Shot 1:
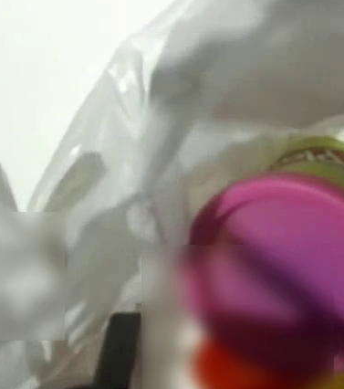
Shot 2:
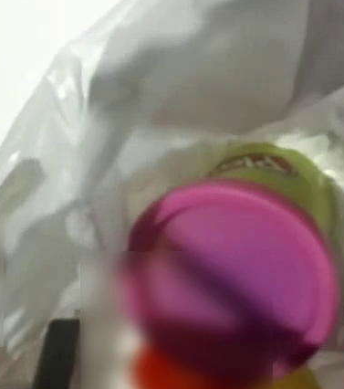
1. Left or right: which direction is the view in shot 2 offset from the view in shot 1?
right
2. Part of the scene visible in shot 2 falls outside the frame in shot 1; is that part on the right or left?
right
